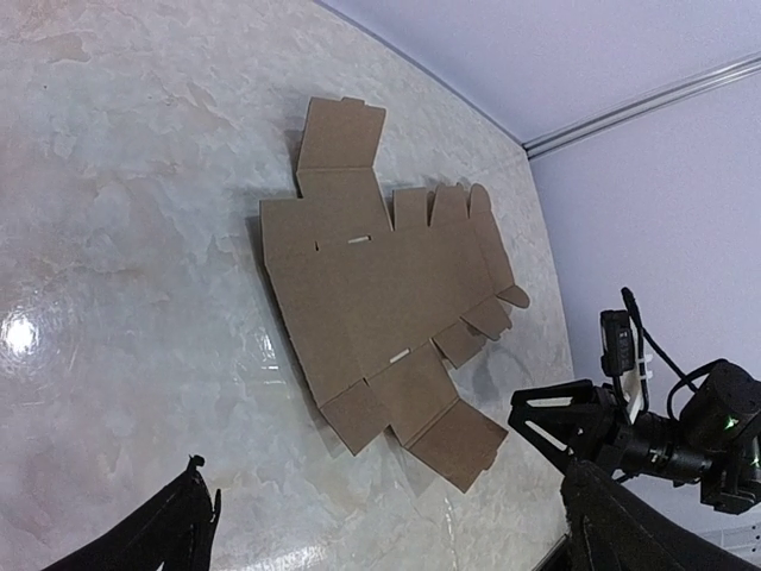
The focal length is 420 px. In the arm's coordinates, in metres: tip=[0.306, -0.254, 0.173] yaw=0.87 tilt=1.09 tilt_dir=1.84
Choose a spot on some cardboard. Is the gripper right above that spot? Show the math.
Cardboard: at (376, 294)
Where the gripper would land: (167, 456)
Offset right in the image ~ 0.164 m
Offset up in the image ~ 0.136 m
Image right, in the arm's axes = (cos(yaw), sin(yaw)) = (cos(0.87), sin(0.87)) = (0.645, 0.764)
Image up, in the arm's axes = (-sin(yaw), cos(yaw)) = (-0.764, 0.645)
Move = offset right * image right + offset up * image up = 0.164 * (0.645, 0.764) + 0.136 * (-0.764, 0.645) = (0.002, 0.213) m
New position = tip + move = (0.306, -0.254) + (0.002, 0.213) = (0.308, -0.041) m
Length of the move = sqrt(0.002**2 + 0.213**2) = 0.213 m
Lined up (within 0.02 m)? 0.213 >= 0.02, so no
